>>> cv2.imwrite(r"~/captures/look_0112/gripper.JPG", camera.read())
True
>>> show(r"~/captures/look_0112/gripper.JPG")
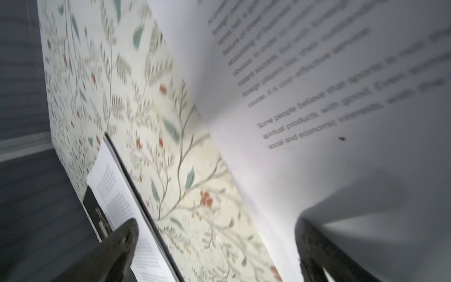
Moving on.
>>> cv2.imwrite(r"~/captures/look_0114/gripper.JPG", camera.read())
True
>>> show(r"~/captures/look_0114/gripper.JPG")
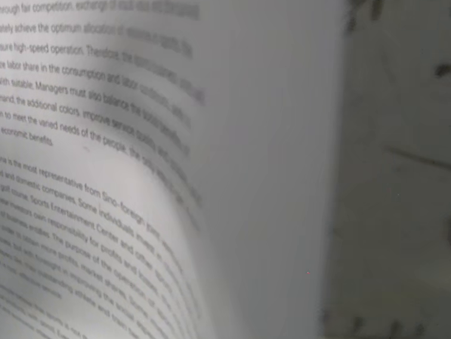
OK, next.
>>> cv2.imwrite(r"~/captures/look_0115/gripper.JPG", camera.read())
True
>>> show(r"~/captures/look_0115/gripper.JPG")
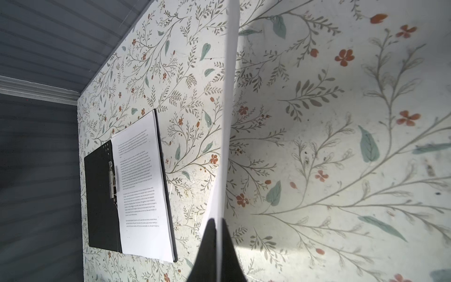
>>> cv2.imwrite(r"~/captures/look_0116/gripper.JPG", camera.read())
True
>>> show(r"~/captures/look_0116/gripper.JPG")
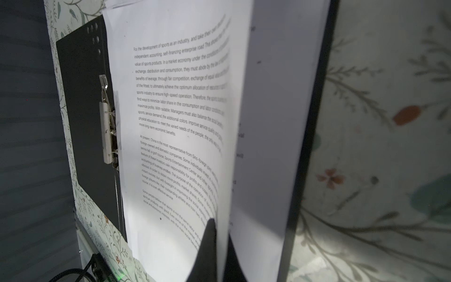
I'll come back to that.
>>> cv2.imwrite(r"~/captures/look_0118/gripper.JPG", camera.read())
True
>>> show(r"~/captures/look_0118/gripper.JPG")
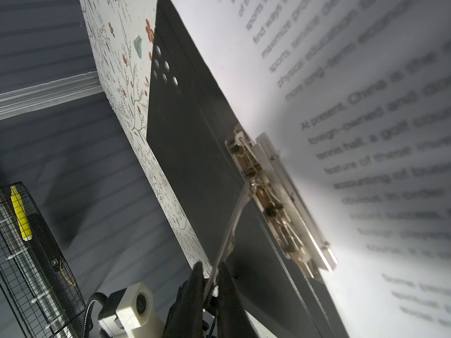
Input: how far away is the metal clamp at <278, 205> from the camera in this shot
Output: About 4.6 inches.
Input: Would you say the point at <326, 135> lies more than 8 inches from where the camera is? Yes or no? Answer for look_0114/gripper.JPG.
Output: No.
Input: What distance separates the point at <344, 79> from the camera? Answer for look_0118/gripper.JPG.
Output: About 2.6 inches.
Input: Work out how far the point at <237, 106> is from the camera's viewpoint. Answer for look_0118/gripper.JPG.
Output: About 4.4 inches.
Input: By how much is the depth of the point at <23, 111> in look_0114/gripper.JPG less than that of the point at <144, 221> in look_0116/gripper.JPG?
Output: 2.6 inches.
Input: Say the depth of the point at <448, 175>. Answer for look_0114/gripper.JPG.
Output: About 3.7 inches.
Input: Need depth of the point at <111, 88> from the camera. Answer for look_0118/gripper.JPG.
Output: About 17.1 inches.
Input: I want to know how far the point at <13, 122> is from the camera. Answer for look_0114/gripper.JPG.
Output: About 5.5 inches.
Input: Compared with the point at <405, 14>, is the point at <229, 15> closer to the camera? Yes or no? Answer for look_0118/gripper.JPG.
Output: No.
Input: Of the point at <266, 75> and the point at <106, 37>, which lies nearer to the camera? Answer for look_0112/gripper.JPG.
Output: The point at <266, 75>.
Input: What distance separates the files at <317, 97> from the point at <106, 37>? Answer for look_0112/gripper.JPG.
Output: About 8.0 inches.
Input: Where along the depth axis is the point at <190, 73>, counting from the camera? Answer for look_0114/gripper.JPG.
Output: About 3.9 inches.
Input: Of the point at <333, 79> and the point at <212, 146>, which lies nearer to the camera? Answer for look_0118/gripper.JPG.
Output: The point at <333, 79>.
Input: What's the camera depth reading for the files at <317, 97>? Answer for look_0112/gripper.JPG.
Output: About 2.8 inches.
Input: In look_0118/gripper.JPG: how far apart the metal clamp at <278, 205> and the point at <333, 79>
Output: About 2.7 inches.
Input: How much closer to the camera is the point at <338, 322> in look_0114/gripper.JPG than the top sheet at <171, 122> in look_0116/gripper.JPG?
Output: 1.2 inches.
